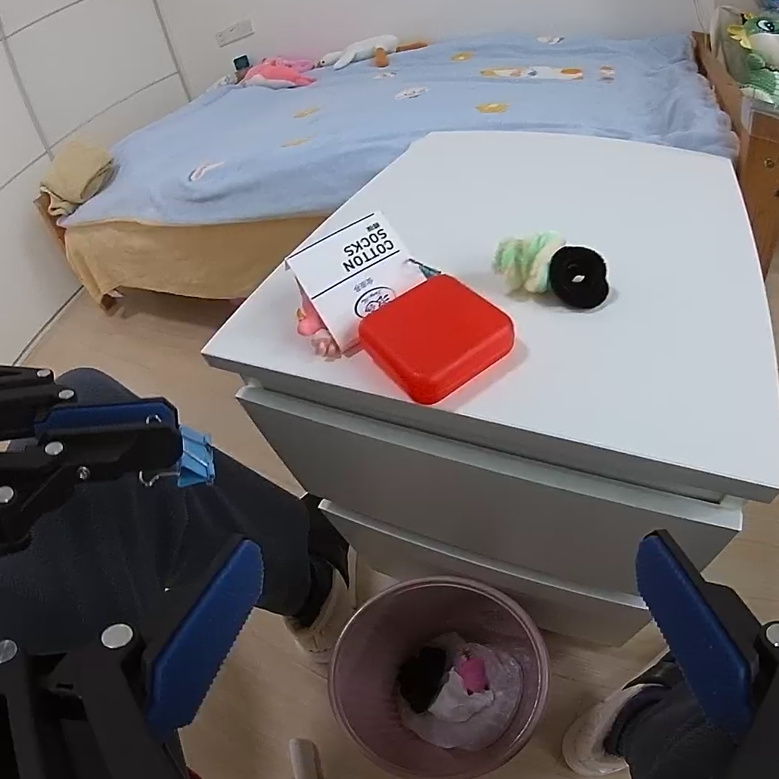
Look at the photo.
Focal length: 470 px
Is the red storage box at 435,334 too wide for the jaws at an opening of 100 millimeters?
no
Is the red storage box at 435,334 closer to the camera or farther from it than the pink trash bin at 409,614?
closer
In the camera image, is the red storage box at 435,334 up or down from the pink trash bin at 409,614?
up
